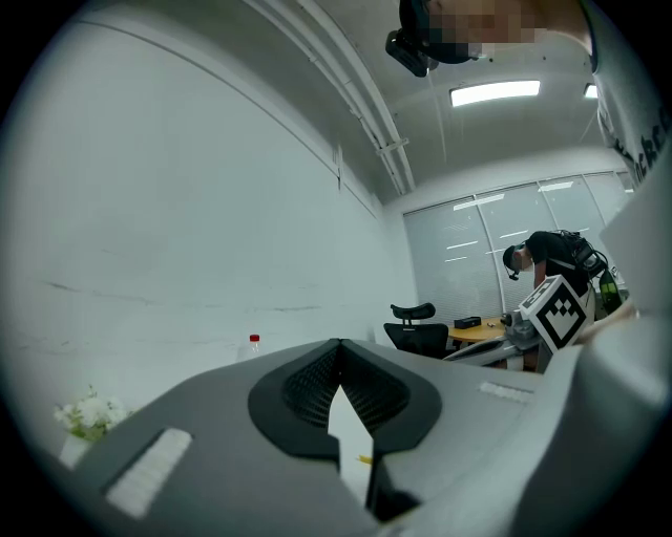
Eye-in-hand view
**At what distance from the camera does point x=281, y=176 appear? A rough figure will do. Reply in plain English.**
The camera is separated from point x=281, y=176 by 73 cm.

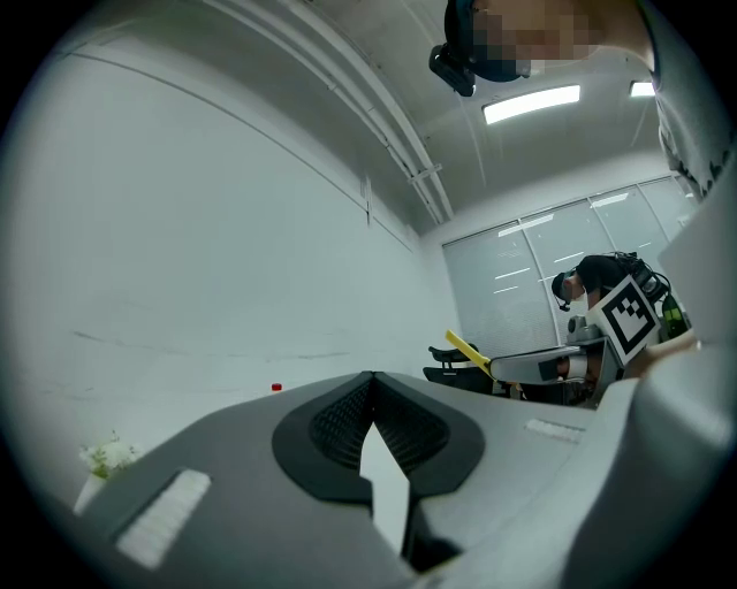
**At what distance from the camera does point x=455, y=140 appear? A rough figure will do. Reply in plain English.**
The camera is separated from point x=455, y=140 by 182 cm.

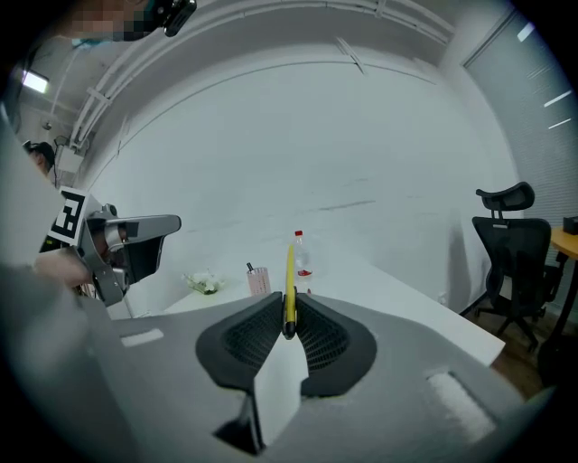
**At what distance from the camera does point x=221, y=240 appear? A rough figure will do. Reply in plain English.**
The camera is separated from point x=221, y=240 by 67 cm.

